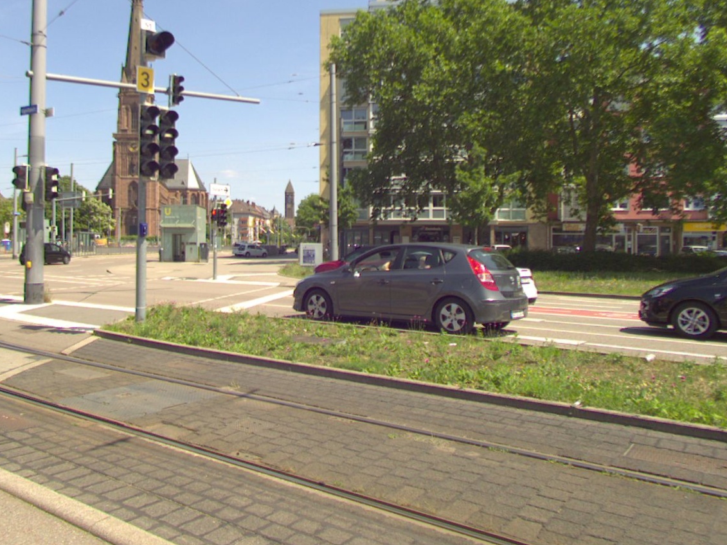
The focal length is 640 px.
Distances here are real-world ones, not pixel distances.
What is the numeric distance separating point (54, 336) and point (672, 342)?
9.49 m

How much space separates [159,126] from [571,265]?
108 ft

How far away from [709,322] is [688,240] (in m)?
57.1

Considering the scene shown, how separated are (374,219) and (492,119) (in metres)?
15.6

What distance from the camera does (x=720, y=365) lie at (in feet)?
24.9

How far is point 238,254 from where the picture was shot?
7169 cm

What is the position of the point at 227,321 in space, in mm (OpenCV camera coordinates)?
(-2342, 826, 10948)

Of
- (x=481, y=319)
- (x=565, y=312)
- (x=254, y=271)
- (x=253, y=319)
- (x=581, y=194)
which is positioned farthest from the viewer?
(x=581, y=194)

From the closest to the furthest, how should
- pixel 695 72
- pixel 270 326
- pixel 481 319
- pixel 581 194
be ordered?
pixel 270 326, pixel 481 319, pixel 695 72, pixel 581 194

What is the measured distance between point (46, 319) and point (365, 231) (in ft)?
161

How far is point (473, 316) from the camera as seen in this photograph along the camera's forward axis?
10278 millimetres

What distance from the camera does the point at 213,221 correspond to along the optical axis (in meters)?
27.9

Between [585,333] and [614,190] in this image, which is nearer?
[585,333]

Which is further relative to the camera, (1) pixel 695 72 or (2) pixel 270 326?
(1) pixel 695 72

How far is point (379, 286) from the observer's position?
11.0 metres

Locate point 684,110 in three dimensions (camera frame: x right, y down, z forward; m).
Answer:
(15.96, -8.03, 34.88)

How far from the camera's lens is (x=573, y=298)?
21.3m

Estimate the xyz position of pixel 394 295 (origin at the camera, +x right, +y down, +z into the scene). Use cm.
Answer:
(48, 37, 1095)

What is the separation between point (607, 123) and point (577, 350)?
1119 inches

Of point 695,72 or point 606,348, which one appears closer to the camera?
point 606,348

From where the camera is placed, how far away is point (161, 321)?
1027cm

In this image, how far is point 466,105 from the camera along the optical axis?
118 ft

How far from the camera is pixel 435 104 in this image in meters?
39.4
